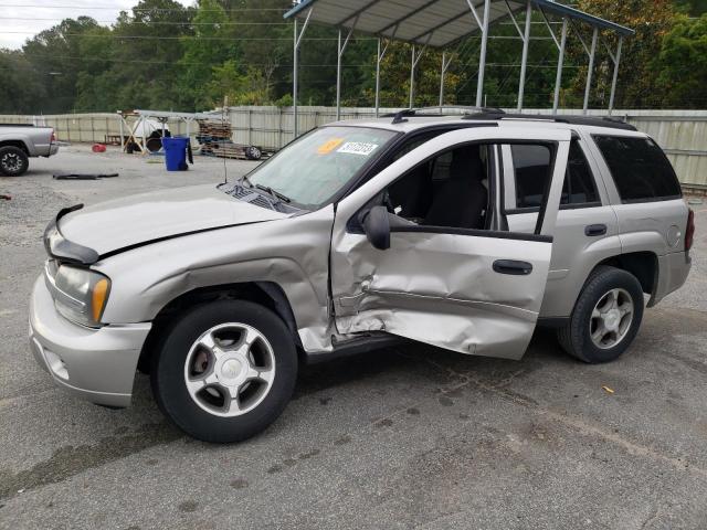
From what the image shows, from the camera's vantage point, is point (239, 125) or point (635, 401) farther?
point (239, 125)

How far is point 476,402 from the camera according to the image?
11.9 feet

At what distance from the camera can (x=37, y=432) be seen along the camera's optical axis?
3123mm

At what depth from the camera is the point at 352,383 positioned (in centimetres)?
384

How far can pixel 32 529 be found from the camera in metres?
2.39

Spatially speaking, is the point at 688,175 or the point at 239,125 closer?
the point at 688,175

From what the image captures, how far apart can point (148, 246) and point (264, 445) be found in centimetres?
121

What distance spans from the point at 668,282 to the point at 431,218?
83.2 inches

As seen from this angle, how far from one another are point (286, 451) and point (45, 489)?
1.14 meters

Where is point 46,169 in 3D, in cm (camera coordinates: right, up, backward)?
(-963, 300, -1797)

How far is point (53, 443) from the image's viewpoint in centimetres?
303

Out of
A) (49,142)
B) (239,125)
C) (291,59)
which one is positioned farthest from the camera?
(291,59)

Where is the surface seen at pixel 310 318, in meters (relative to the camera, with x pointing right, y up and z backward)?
(-0.24, -0.30, -3.18)

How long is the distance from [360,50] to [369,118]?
51.3 meters

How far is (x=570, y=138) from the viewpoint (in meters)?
3.84

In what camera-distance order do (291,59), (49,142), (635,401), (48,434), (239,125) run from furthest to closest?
(291,59)
(239,125)
(49,142)
(635,401)
(48,434)

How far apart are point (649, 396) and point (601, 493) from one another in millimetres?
1303

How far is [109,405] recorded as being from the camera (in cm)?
278

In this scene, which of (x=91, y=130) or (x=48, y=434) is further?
(x=91, y=130)

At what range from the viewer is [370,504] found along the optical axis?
2.63 metres

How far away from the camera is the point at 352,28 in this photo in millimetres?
15016

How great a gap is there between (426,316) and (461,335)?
23cm

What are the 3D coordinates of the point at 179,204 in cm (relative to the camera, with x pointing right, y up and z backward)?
(-105, 36, -345)
